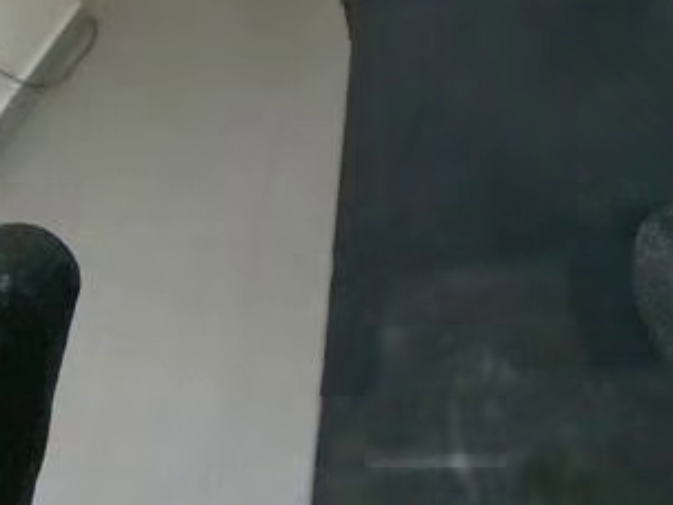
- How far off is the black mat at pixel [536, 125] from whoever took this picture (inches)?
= 12.7
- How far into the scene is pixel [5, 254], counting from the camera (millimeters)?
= 87
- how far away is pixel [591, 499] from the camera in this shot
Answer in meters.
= 0.219
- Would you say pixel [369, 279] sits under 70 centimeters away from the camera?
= yep
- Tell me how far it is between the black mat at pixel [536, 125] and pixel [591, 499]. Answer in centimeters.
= 14.5
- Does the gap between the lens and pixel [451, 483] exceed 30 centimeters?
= nope
